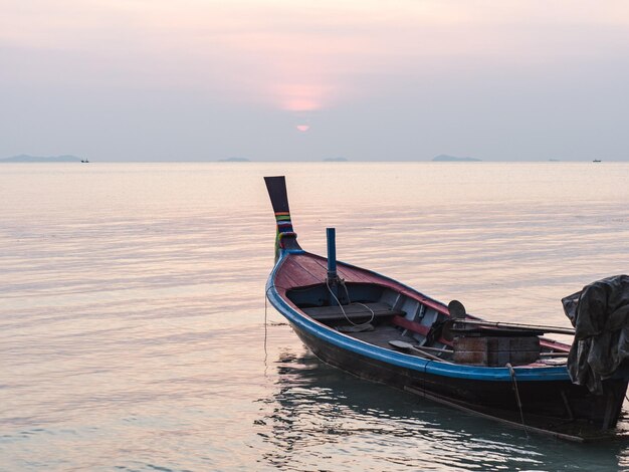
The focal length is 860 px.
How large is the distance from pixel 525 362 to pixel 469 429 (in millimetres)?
1286

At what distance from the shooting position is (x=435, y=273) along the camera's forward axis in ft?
96.0

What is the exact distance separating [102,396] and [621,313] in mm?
8879

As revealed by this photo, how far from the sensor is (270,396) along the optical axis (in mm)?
15125

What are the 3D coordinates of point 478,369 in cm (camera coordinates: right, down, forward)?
(232, 188, 1220)

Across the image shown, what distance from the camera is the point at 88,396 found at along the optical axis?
1509cm

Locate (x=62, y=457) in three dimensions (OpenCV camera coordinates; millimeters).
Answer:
(-3552, 3127, 12172)

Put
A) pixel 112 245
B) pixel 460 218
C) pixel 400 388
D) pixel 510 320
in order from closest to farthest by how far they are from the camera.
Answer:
pixel 400 388 → pixel 510 320 → pixel 112 245 → pixel 460 218

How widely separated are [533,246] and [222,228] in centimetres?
1955

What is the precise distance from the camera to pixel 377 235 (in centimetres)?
4381

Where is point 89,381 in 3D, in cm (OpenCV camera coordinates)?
(-419, 271, 1608)

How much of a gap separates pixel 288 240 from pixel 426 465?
9.67 meters

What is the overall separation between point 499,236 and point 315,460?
32.2 metres

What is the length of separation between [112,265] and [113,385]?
1653 centimetres

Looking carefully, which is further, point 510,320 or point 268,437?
point 510,320

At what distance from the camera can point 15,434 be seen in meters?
13.1

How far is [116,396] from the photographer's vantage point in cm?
1516

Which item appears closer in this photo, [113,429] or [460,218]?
[113,429]

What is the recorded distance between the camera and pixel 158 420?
13.8 m

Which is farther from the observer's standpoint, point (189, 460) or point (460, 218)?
point (460, 218)

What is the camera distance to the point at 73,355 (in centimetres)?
1806

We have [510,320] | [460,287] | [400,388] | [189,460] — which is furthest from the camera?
[460,287]

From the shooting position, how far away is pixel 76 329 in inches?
806
